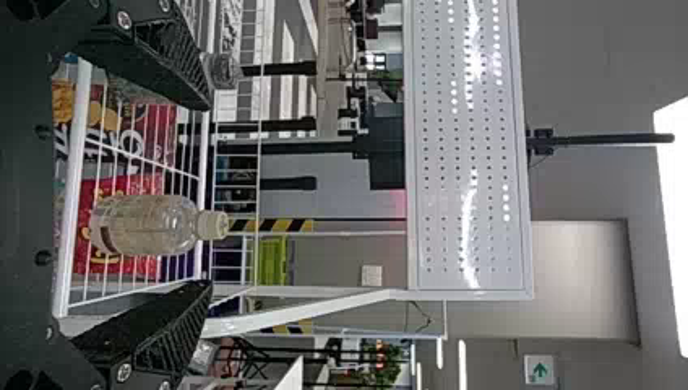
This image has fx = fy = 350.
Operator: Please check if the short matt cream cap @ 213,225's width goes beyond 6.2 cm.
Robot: no
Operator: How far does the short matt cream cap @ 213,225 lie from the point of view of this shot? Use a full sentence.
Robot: The short matt cream cap @ 213,225 has a depth from the camera of 359 mm.
